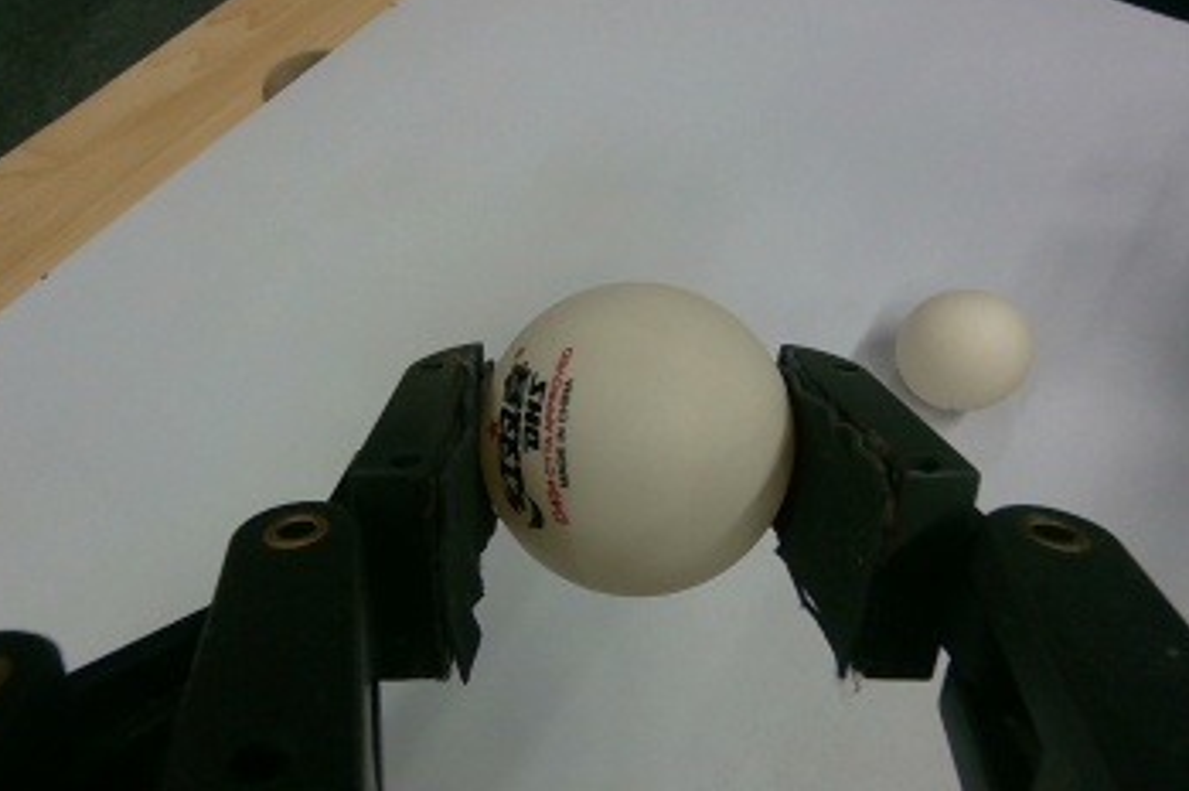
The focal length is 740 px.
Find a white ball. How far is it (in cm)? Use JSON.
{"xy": [965, 339], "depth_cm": 22.6}
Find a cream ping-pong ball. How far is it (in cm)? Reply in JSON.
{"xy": [635, 414], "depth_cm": 7.1}
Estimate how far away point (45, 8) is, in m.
1.375
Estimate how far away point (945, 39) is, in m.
0.343
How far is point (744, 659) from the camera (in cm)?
21.7
